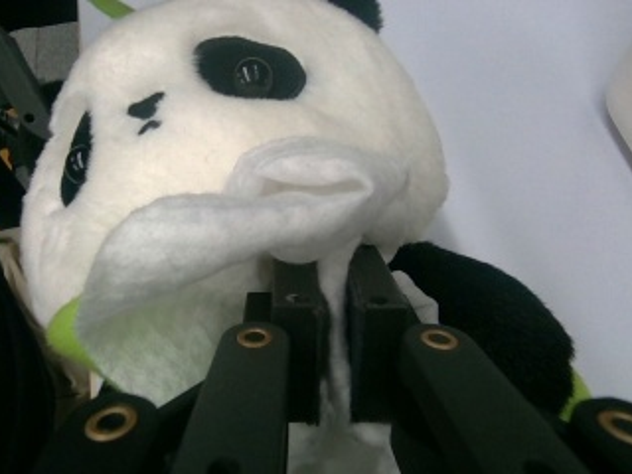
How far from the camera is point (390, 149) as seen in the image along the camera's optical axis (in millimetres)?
105

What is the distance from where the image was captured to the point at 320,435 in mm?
82

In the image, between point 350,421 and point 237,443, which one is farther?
point 350,421

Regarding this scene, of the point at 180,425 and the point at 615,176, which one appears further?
the point at 615,176

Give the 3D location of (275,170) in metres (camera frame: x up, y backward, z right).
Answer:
(0.013, -0.085, -0.008)

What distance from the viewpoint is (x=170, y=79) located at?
4.51 inches

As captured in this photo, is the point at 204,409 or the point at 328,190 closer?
the point at 204,409

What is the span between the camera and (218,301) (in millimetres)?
91

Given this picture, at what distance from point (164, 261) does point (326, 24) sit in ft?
0.284

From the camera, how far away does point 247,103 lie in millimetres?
107

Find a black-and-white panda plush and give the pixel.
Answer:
(255,97)

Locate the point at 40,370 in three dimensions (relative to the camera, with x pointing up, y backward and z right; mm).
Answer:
(-106, -320, -218)

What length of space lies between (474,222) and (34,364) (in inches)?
13.16

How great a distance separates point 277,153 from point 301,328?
0.115 ft

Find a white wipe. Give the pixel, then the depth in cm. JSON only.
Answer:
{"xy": [255, 216], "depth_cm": 8.2}

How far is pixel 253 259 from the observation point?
9.2 centimetres

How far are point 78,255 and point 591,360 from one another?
220 millimetres

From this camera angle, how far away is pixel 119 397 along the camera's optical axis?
5.7 cm

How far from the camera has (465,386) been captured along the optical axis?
60mm
